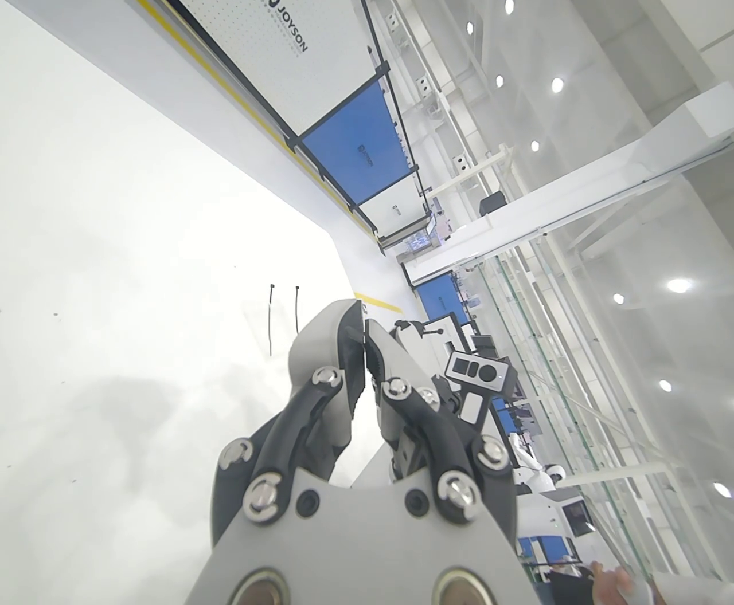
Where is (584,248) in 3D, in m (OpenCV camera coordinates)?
(2.874, -0.844, 3.328)

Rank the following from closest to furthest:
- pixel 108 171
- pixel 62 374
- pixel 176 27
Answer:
pixel 62 374, pixel 108 171, pixel 176 27

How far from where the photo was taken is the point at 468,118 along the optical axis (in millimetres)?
4019

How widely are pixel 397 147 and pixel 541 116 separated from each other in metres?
2.147

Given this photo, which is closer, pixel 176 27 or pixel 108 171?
pixel 108 171

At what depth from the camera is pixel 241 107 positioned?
158.2 centimetres

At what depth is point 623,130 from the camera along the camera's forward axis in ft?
7.074

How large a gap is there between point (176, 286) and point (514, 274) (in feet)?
15.355

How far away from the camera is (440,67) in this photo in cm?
397.3

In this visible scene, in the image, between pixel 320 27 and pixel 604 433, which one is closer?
pixel 320 27

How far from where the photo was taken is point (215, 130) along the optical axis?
1295mm

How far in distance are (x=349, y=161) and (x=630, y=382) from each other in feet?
14.130

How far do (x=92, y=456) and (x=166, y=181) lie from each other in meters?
0.292

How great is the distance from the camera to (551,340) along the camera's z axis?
412.5 centimetres

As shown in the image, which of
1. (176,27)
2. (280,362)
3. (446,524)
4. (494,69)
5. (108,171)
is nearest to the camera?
(446,524)

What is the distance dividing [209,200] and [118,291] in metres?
0.196

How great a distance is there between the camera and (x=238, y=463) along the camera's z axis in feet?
0.245

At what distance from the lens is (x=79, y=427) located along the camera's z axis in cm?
17.3

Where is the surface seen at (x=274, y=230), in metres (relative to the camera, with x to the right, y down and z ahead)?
(-0.154, -0.155, 0.492)

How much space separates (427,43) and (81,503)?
5874 mm

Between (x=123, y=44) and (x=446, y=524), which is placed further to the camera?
(x=123, y=44)

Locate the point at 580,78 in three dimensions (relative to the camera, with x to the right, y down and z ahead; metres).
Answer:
(2.084, -2.218, 2.326)

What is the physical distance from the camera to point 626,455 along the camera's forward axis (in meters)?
3.541
